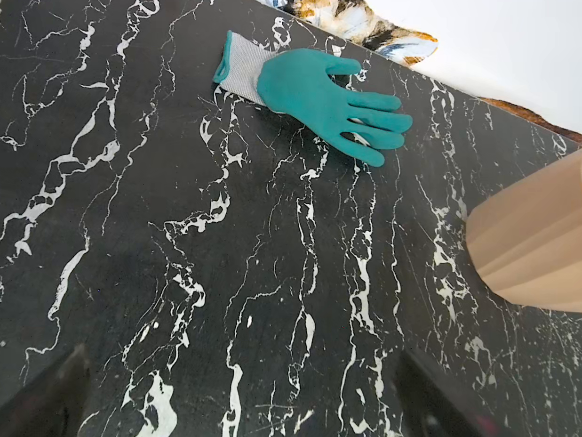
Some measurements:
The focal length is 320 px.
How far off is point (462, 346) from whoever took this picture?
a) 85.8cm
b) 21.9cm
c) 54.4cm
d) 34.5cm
d
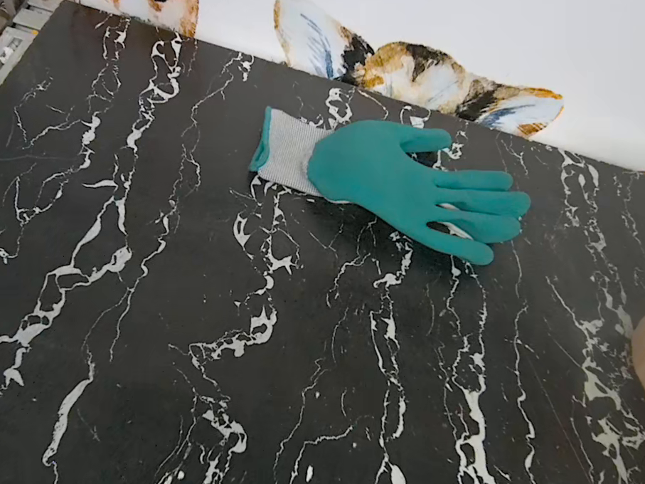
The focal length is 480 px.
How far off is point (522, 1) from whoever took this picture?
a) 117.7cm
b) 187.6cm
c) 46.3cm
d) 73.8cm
c
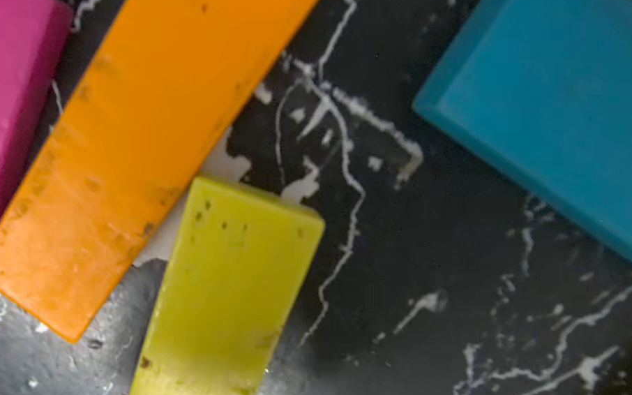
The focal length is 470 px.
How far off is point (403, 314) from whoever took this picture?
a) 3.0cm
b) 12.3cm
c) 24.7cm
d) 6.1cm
b
